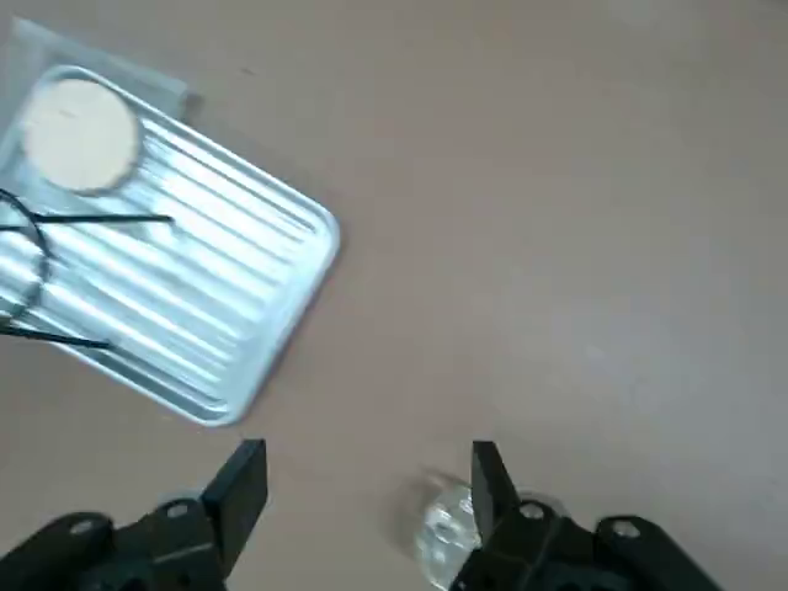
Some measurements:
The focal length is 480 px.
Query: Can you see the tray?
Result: Yes
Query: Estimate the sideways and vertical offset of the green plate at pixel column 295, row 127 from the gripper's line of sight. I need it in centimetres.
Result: Not in view
